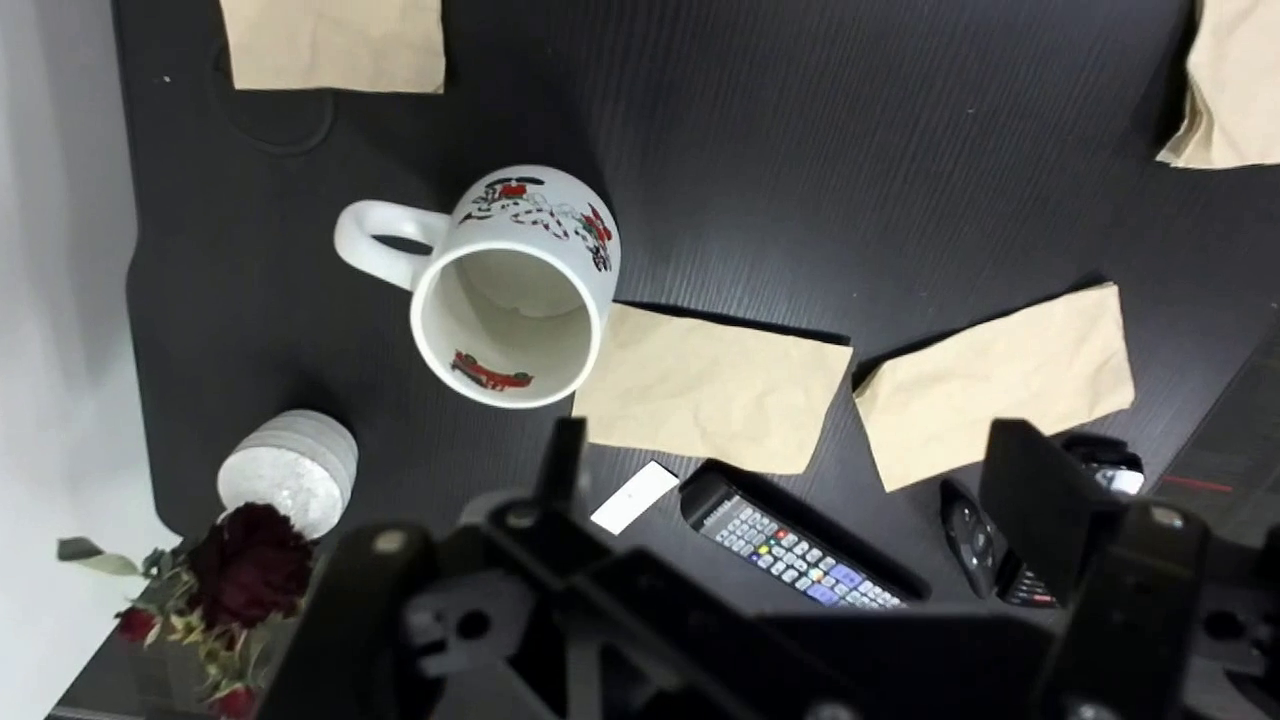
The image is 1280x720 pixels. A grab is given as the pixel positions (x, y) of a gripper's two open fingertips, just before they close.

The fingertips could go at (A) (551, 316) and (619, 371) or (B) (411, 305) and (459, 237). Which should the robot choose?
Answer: A

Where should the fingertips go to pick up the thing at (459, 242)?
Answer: [[424, 242], [614, 289]]

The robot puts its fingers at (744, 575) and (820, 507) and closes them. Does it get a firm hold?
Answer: Yes

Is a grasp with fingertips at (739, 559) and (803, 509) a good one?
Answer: Yes

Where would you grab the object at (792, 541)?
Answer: [[761, 577], [828, 523]]

